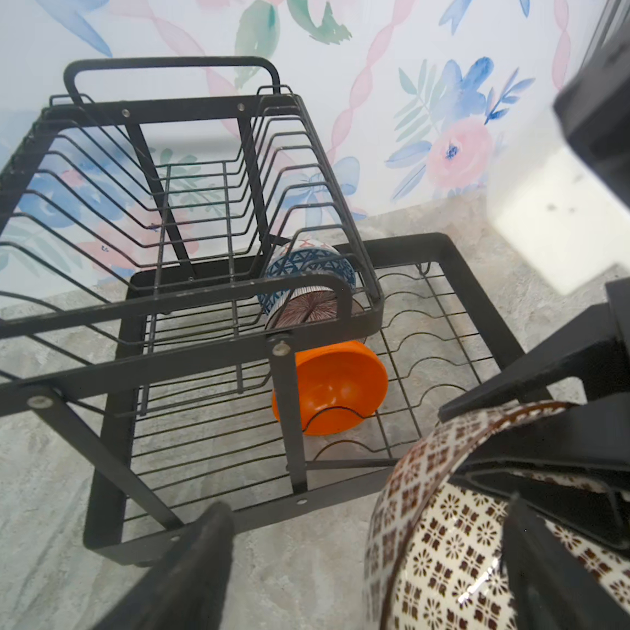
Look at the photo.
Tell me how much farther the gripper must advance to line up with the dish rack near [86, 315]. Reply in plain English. Moving straight along its axis, the tool tip reaches the level of the dish rack after 6 centimetres.
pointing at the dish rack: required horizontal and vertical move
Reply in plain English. In the wrist camera view, aligning the jaws with the dish rack takes a move of 10 centimetres left and 3 centimetres up.
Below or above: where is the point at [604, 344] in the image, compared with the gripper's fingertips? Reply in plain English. In the image, the point at [604, 344] is above the gripper's fingertips.
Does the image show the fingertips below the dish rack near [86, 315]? Yes.
